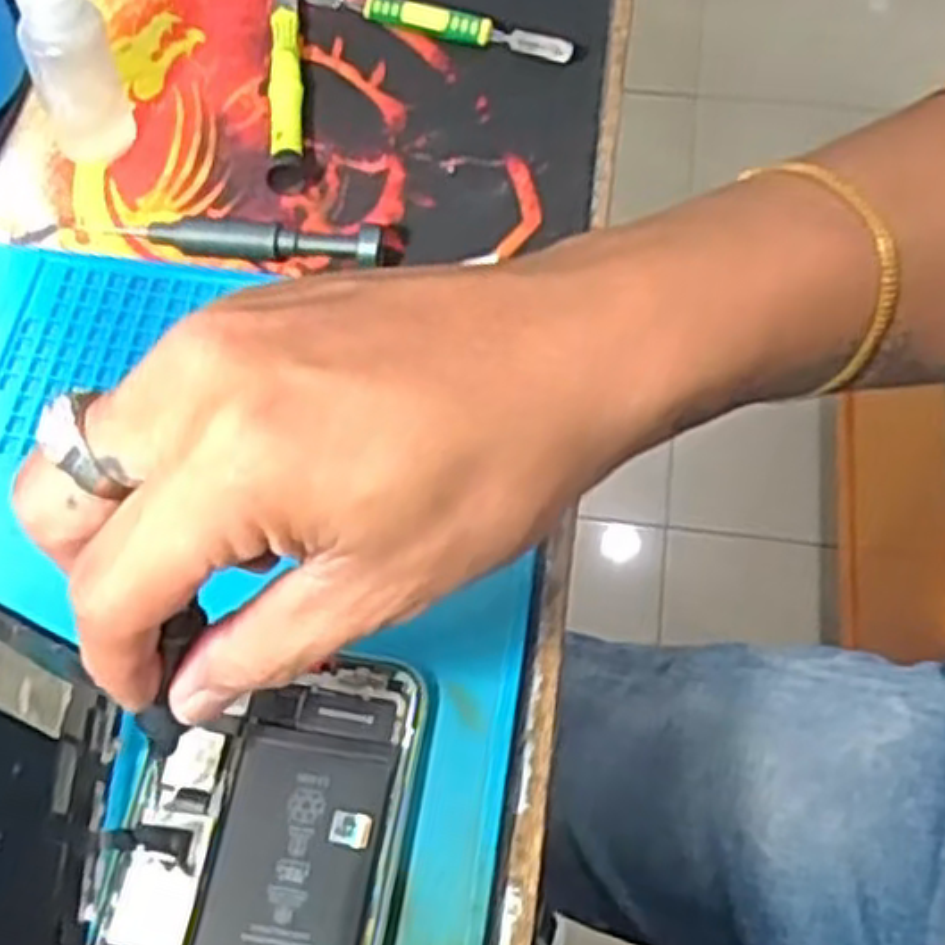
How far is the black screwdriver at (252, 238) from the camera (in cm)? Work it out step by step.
Edges: (102, 232), (402, 246)
Physical size across the line of sight ~ 10.6 cm
Apparent size = sqrt((402 - 102)**2 + (246 - 232)**2) = 300 px
Focal length ~ 1180 px
Distance = focal length * physical size / apparent size = 1180 * 10.6 / 300 = 41.7 cm
